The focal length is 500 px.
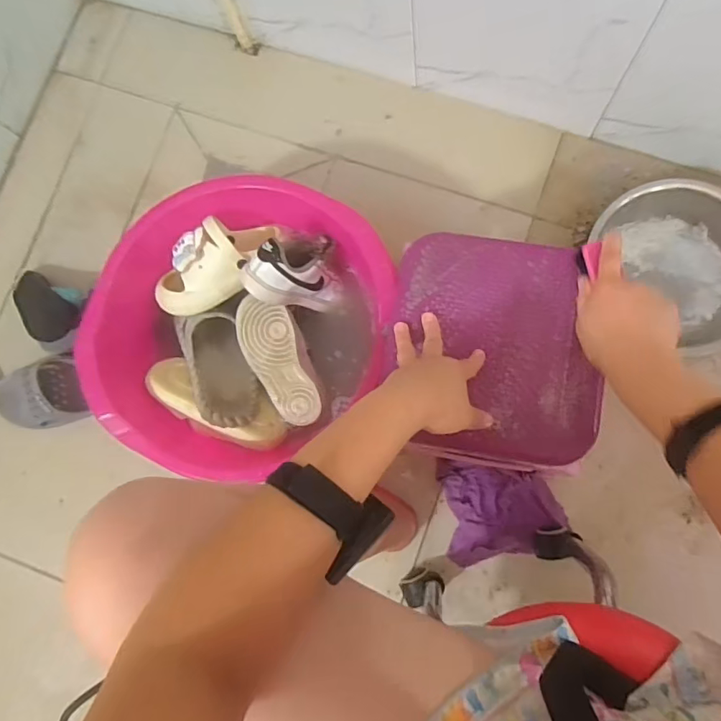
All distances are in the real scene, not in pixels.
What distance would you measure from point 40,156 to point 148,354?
496mm

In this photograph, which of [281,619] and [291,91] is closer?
[281,619]

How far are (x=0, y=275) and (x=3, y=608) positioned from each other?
1.846 feet

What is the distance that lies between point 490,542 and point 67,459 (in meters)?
0.70

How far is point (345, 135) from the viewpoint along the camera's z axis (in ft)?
2.85

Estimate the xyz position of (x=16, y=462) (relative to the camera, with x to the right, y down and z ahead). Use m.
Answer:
(-0.564, 0.168, 0.886)

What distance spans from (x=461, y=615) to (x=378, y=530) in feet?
1.44

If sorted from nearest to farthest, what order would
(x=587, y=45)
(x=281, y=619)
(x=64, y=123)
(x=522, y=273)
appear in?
(x=281, y=619) → (x=522, y=273) → (x=587, y=45) → (x=64, y=123)

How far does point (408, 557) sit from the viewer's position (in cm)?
79.2

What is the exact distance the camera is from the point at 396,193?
845 mm

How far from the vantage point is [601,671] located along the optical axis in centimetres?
44.0

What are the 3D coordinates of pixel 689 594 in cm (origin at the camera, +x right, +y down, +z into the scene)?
(42.7, 30.3, 61.4)

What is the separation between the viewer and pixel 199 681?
276mm

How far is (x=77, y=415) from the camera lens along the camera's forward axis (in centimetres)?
85.9

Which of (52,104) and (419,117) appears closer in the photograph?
(419,117)

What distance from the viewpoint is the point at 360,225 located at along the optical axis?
2.104 feet

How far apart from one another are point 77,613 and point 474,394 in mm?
378

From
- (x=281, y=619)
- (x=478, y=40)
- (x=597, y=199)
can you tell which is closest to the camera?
(x=281, y=619)

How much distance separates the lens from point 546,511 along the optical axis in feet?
2.38

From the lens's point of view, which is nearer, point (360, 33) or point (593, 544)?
point (593, 544)

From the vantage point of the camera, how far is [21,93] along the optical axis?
956mm

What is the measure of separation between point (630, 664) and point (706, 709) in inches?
2.64

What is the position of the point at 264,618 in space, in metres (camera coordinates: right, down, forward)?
(-0.055, 0.154, 0.305)
